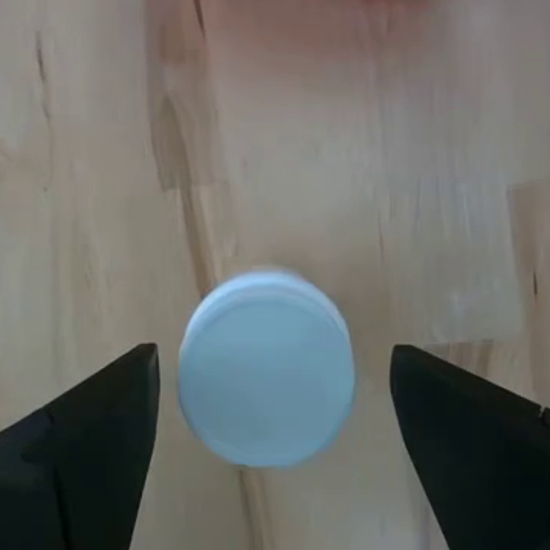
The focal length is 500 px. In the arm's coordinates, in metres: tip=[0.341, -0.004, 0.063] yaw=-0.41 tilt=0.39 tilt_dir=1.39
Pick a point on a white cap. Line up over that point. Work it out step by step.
White cap: at (266, 353)
Spot straight below the gripper: (277, 366)
Error right in the picture ≈ -0.002 m
Error up in the picture ≈ 0.005 m
Picture right, in the arm's axes = (cos(yaw), sin(yaw)) = (cos(-0.41), sin(-0.41)) = (0.917, -0.399)
Picture up, in the arm's axes = (-sin(yaw), cos(yaw)) = (0.399, 0.917)
Move = error right * picture right + error up * picture up = -0.002 * (0.917, -0.399) + 0.005 * (0.399, 0.917) = (0.000, 0.005) m
Goal = tip + move = (0.341, -0.004) + (0.000, 0.005) = (0.341, 0.001) m
Distance to move = sqrt(0.000^2 + 0.005^2) = 0.005 m
Lined up already (within 0.02 m)? 0.005 < 0.02, so yes
